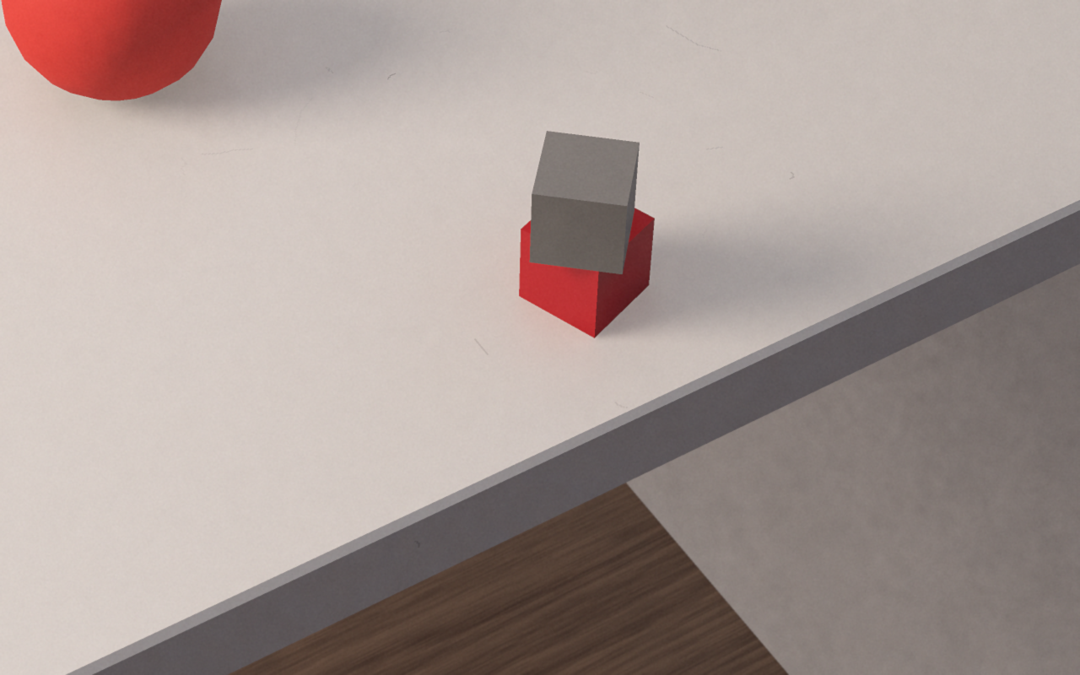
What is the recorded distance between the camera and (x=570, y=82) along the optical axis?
2.380ft

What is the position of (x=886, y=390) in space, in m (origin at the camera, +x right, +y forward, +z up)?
(0.193, 1.300, -0.029)

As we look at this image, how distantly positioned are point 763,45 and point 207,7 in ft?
0.579

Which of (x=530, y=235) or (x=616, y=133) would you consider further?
(x=616, y=133)

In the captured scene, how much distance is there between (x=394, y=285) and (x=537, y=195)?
67mm

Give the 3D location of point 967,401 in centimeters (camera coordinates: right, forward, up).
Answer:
(22.6, 123.2, -3.4)

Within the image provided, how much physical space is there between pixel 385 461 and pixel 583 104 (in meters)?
0.155

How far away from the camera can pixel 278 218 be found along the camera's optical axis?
0.680 m

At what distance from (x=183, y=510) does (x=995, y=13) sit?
1.052ft

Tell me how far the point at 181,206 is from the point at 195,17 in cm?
5.6

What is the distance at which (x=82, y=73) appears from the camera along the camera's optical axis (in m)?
0.683

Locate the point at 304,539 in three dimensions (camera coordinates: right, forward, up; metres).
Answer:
(-0.061, 0.599, -0.052)

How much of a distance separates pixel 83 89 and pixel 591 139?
163mm

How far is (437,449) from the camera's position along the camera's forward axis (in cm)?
62.1

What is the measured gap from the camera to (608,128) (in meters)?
0.711

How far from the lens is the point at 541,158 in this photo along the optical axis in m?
0.624

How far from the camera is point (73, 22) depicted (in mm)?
672

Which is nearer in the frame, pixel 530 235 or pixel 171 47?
pixel 530 235

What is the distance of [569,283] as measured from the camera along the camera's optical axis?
2.108 ft

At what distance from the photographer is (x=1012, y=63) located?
0.737m
